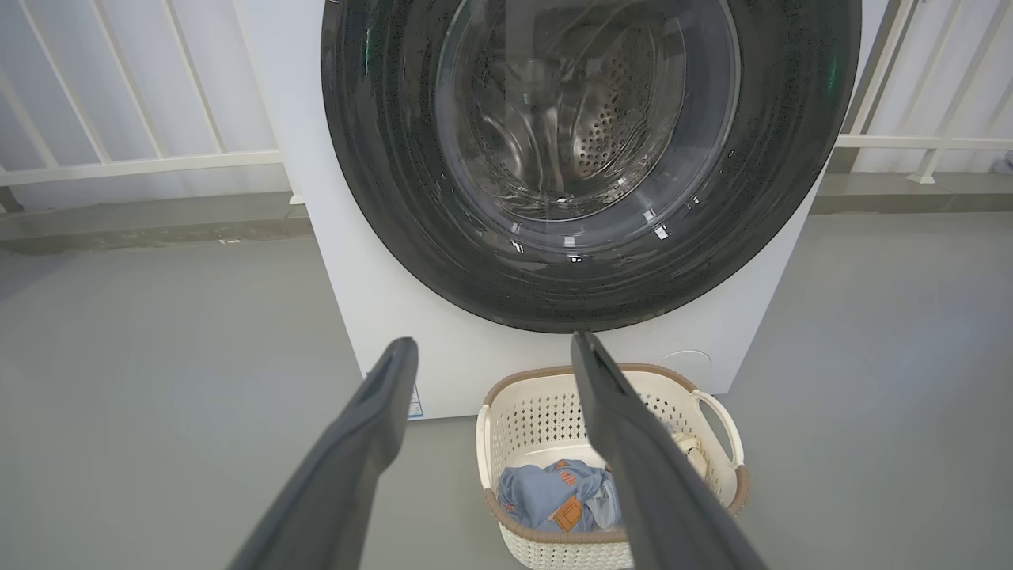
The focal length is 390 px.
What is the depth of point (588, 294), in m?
0.452
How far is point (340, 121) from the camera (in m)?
0.339
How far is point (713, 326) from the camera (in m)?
0.553
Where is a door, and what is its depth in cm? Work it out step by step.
Location: (380, 158)
Edges: (341, 166), (823, 166)
Span in pixels = 823 - 341 = 482 px
Actual span ≈ 46.3 cm
Depth = focal length · actual span / span in pixels = 390 · 46.3 / 482 = 37.5 cm
